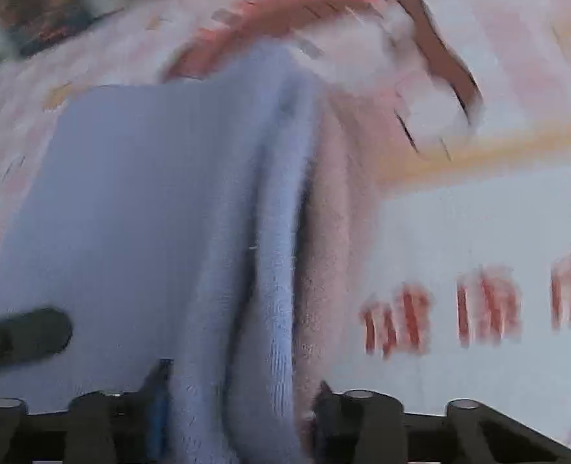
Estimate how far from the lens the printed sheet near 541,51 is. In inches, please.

8.7in from the camera.

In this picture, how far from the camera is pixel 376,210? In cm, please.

The camera is 21.1cm from pixel 376,210.

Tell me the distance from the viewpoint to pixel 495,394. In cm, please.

15.3cm or so.

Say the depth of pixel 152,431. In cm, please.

I'd estimate 9.0cm.

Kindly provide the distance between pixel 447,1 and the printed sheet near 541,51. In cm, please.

My estimate is 7.4cm.

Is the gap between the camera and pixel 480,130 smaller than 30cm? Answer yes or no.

Yes

